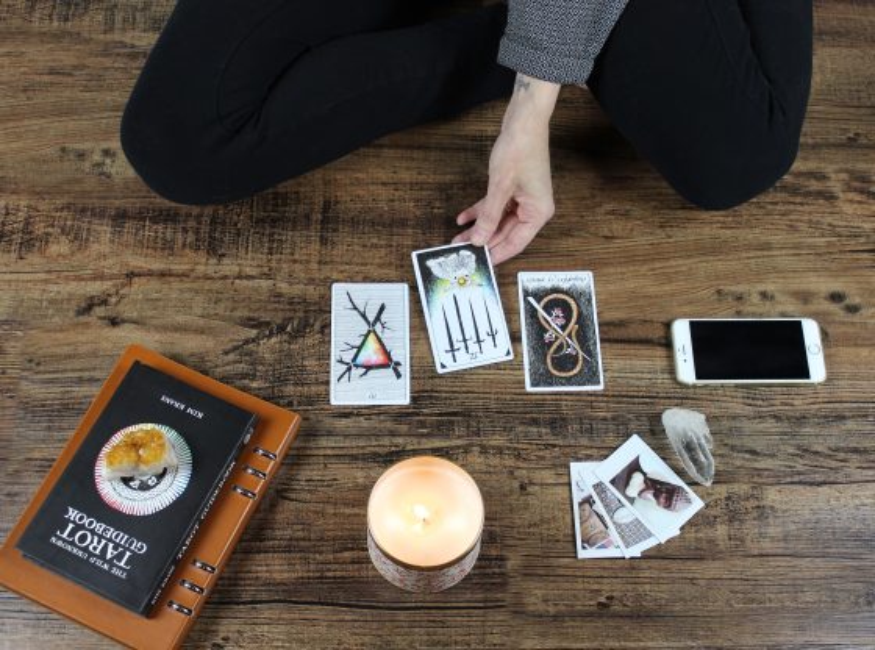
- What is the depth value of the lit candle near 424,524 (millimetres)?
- Around 996 millimetres.
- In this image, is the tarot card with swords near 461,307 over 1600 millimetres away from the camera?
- No.
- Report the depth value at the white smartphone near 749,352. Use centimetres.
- Around 114.9 centimetres.
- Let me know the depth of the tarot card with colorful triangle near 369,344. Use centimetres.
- Around 113.7 centimetres.
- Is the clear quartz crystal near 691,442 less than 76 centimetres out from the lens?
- No.
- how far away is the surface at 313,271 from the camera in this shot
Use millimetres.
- Around 1165 millimetres.
